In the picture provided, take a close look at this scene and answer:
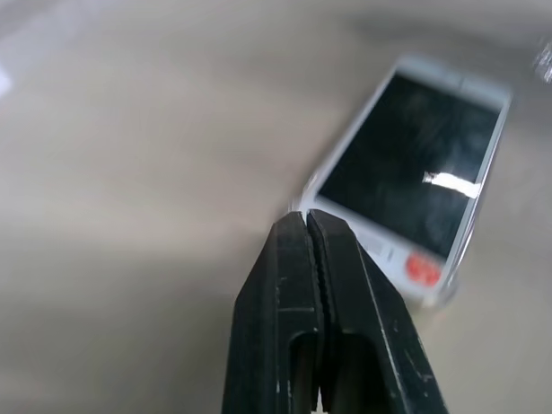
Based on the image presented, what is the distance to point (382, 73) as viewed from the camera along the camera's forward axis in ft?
0.601

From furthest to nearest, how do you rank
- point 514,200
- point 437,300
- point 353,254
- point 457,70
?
point 457,70 > point 514,200 > point 437,300 > point 353,254

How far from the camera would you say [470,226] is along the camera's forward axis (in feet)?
0.432

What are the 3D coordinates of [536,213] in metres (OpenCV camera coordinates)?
(0.103, 0.002, 0.139)

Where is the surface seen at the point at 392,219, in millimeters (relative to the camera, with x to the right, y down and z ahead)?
(42, 5, 128)

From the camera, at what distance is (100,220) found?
0.401ft

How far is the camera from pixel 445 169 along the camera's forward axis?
14.4cm

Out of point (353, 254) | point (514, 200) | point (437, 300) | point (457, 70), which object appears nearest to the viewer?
point (353, 254)

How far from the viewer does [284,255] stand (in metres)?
0.070

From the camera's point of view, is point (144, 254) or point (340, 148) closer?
point (144, 254)

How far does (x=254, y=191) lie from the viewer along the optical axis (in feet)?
0.441

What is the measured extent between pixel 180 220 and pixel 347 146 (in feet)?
0.244

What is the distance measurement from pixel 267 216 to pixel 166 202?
3.7cm

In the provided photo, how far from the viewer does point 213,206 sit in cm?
12.9

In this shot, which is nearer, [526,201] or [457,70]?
[526,201]

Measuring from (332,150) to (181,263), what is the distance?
0.253 ft

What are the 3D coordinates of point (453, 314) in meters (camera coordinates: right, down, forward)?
(0.056, 0.034, 0.111)

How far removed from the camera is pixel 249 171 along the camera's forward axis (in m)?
0.141

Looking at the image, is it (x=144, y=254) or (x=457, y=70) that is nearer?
(x=144, y=254)

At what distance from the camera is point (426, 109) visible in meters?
0.166

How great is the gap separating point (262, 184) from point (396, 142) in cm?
6.1

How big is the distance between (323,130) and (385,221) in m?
0.052

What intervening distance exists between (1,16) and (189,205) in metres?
0.184
